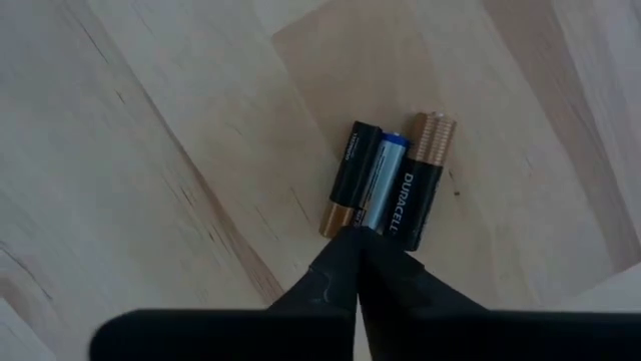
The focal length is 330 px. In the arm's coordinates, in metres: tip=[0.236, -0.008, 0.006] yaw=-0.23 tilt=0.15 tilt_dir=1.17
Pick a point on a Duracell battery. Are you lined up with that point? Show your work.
Duracell battery: pixel (362, 148)
Spot straight below the gripper: (349, 220)
Error right in the image ~ 0.002 m
Error up in the image ~ 0.029 m
Image right, in the arm's axes = (cos(yaw), sin(yaw)) = (cos(-0.23), sin(-0.23)) = (0.974, -0.228)
Image up, in the arm's axes = (-sin(yaw), cos(yaw)) = (0.228, 0.974)
Move = error right * image right + error up * image up = 0.002 * (0.974, -0.228) + 0.029 * (0.228, 0.974) = (0.009, 0.028) m
Goal = tip + move = (0.236, -0.008) + (0.009, 0.028) = (0.245, 0.020) m
Length of the move = sqrt(0.009**2 + 0.028**2) = 0.029 m
Lined up (within 0.02 m)? 0.029 >= 0.02, so no
